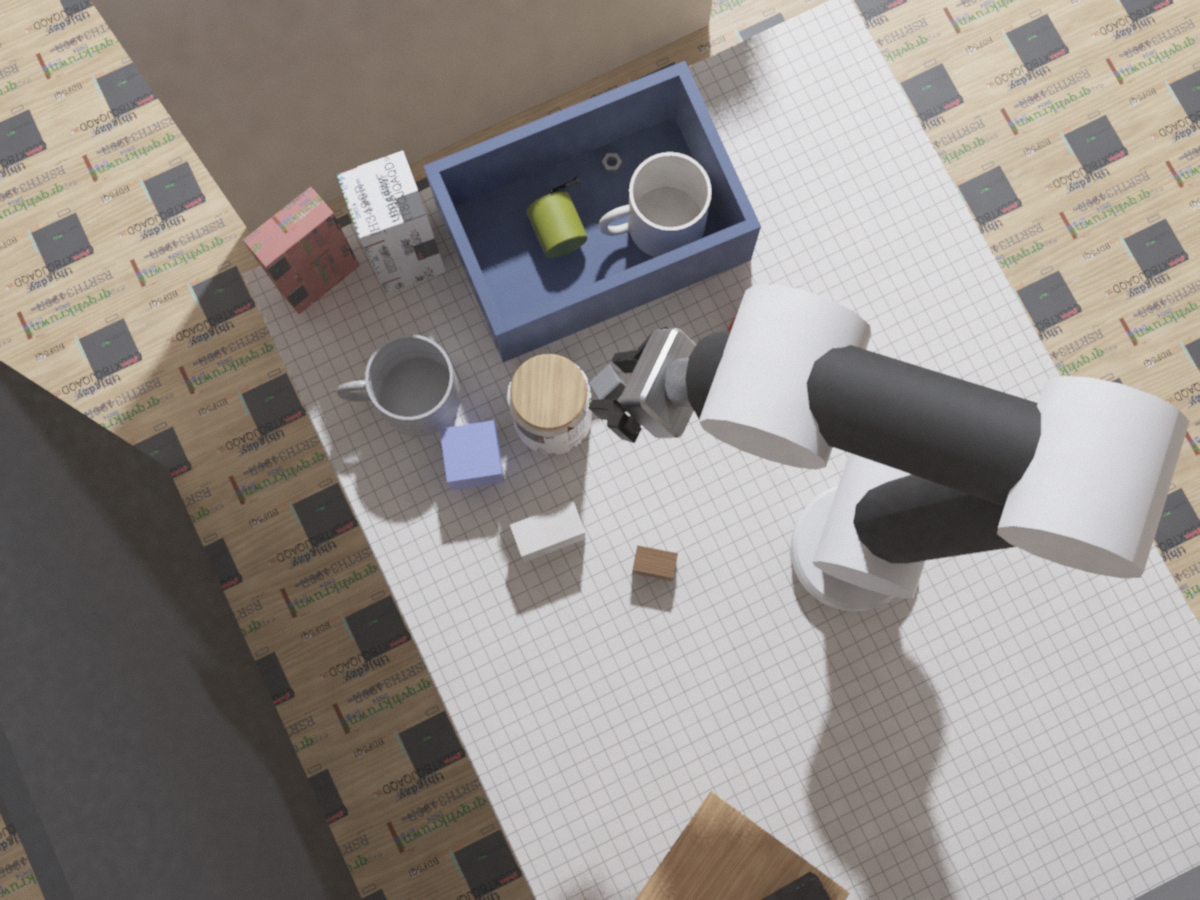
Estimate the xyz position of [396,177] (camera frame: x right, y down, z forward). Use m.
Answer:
(-0.204, -0.273, 1.633)

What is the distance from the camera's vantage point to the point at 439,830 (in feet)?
7.669

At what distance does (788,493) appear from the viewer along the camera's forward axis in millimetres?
1776

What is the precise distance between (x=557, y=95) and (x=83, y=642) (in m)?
1.297

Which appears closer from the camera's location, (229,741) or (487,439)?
(487,439)

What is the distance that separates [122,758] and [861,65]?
3.593 feet

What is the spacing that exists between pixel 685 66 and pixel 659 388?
54.6 cm

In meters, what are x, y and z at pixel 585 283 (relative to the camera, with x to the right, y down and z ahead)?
(-0.016, -0.185, 1.816)

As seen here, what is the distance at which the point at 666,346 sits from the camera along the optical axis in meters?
1.337

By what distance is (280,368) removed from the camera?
246.1 centimetres

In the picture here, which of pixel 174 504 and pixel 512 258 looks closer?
pixel 512 258

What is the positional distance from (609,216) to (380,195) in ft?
0.836

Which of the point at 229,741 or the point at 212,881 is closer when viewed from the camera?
the point at 212,881

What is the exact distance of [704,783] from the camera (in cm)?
172.0

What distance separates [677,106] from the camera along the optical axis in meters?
1.812

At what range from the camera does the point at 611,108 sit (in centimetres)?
174.8

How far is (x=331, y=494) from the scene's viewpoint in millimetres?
2426
